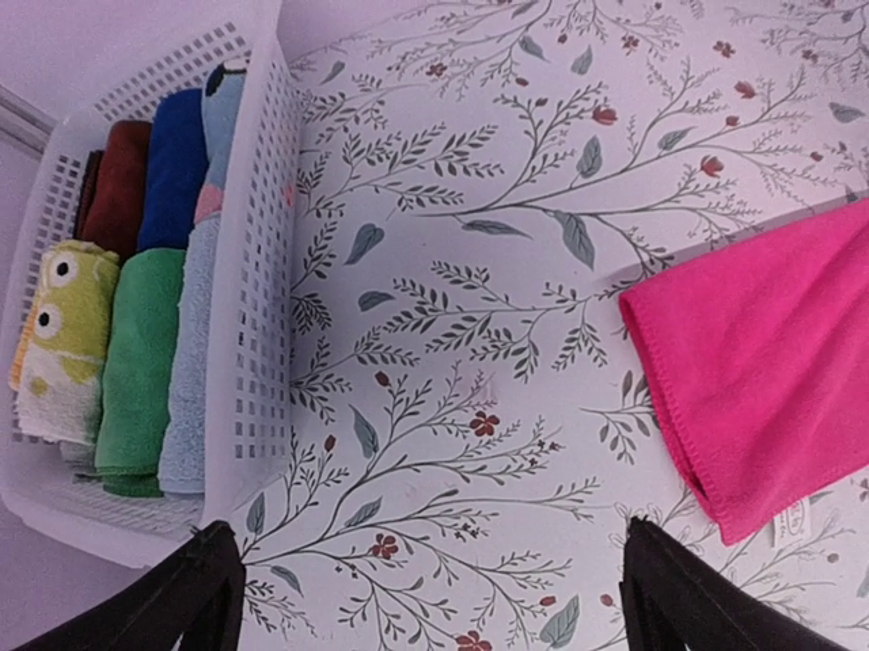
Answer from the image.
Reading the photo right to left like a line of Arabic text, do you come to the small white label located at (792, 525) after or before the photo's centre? before
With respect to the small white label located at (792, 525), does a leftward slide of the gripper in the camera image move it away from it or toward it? away from it
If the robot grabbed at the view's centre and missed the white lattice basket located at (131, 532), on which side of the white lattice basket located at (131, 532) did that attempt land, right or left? right
